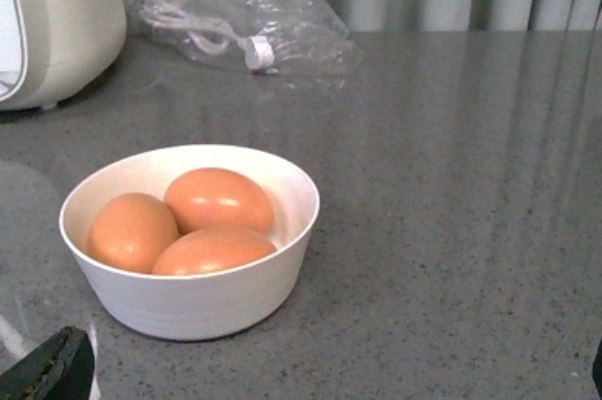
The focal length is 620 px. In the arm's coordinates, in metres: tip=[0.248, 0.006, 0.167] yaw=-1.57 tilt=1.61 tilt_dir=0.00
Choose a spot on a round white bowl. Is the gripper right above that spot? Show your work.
Round white bowl: at (213, 306)
Going straight down, the gripper lands: below the image
Offset right in the image ~ -0.038 m
Offset up in the image ~ 0.122 m
Image right, in the arm's axes = (cos(yaw), sin(yaw)) = (cos(-1.57), sin(-1.57)) = (0.001, -1.000)
Image up, in the arm's axes = (-sin(yaw), cos(yaw)) = (1.000, 0.001)
Move = offset right * image right + offset up * image up = -0.038 * (0.001, -1.000) + 0.122 * (1.000, 0.001) = (0.122, 0.038) m
Target = tip + move = (0.248, 0.006) + (0.122, 0.038) = (0.370, 0.044) m
Distance to move = sqrt(0.122**2 + 0.038**2) = 0.128 m
Lined up (within 0.02 m)? 0.128 >= 0.02, so no
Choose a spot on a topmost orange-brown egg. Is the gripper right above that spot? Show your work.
Topmost orange-brown egg: at (207, 197)
Going straight down, the gripper lands: below the image
Offset right in the image ~ -0.047 m
Offset up in the image ~ 0.190 m
Image right, in the arm's axes = (cos(yaw), sin(yaw)) = (cos(-1.57), sin(-1.57)) = (0.001, -1.000)
Image up, in the arm's axes = (-sin(yaw), cos(yaw)) = (1.000, 0.001)
Move = offset right * image right + offset up * image up = -0.047 * (0.001, -1.000) + 0.190 * (1.000, 0.001) = (0.190, 0.047) m
Target = tip + move = (0.248, 0.006) + (0.190, 0.047) = (0.438, 0.053) m
Distance to move = sqrt(0.190**2 + 0.047**2) = 0.196 m
Lined up (within 0.02 m)? 0.196 >= 0.02, so no
